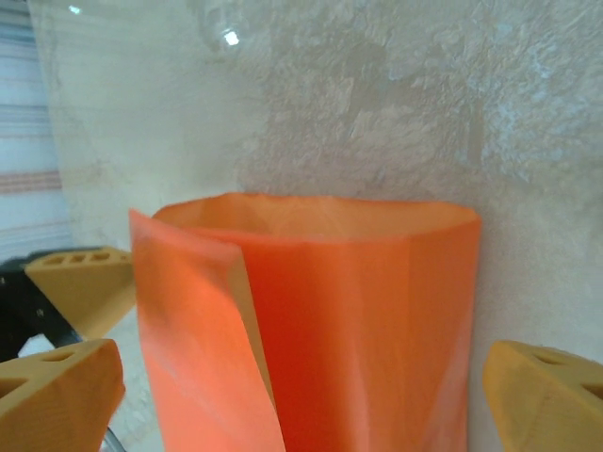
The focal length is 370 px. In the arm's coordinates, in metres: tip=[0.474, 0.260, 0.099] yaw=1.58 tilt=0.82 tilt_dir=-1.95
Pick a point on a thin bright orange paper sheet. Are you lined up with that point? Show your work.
Thin bright orange paper sheet: pixel (321, 310)
Spot straight below the gripper: (448, 278)
Error right in the image ≈ -0.001 m
Error up in the image ≈ 0.010 m (measured parallel to the ground, though from here the point appears below the landing spot)
Image right, in the arm's axes = (cos(yaw), sin(yaw)) = (cos(1.58), sin(1.58)) = (-0.009, 1.000)
Image up, in the arm's axes = (-sin(yaw), cos(yaw)) = (-1.000, -0.009)
Move = error right * image right + error up * image up = -0.001 * (-0.009, 1.000) + 0.010 * (-1.000, -0.009) = (-0.010, -0.001) m
Goal = tip + move = (0.474, 0.260) + (-0.010, -0.001) = (0.464, 0.259) m
Distance to move = sqrt((-0.010)^2 + (-0.001)^2) = 0.010 m
Lined up (within 0.02 m)? 0.010 < 0.02, so yes
